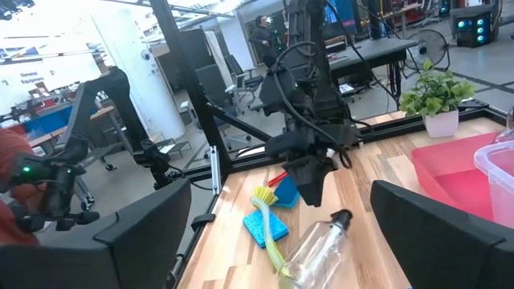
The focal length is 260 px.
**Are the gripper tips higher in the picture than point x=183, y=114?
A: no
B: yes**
A: no

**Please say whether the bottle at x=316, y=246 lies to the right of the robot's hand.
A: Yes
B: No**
A: Yes

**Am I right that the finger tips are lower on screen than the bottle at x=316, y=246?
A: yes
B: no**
B: no

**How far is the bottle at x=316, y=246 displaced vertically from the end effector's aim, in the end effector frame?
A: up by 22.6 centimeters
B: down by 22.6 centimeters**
B: down by 22.6 centimeters

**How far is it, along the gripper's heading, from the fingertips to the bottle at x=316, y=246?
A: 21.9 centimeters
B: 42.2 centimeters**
A: 21.9 centimeters

